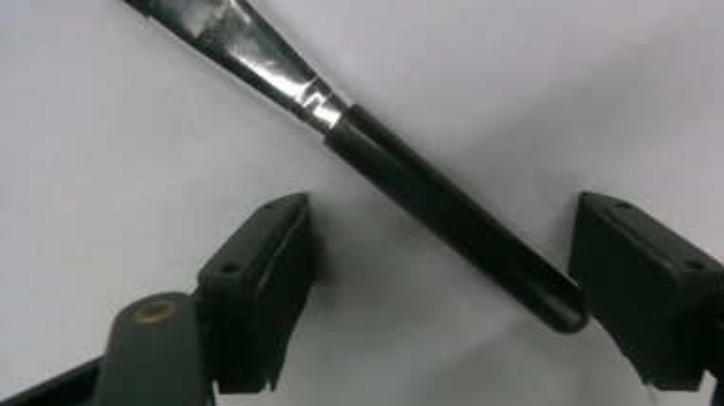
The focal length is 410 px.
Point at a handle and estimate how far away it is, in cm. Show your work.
Pixel: (360, 139)
Edge pixels: (339, 122), (583, 325)
Size in the image = √((583 - 339)² + (325 - 122)²) = 317 px
Actual size ≈ 6.5 cm
Depth = focal length · actual size / size in the image = 410 · 6.5 / 317 = 8.4 cm
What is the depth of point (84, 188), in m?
0.102
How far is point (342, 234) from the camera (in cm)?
10.4
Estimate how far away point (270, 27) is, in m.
0.084
